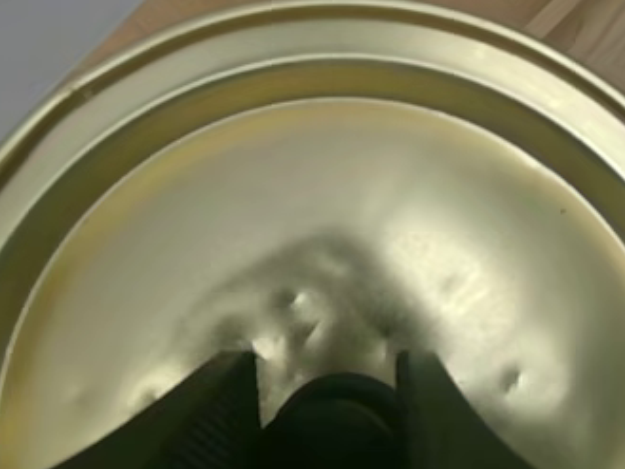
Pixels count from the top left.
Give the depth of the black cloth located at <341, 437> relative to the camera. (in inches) I can't see the black cloth here.
Find the round gold-coloured metal lid. Give the pixel, then the depth in inches. <411, 221>, 5.7 in
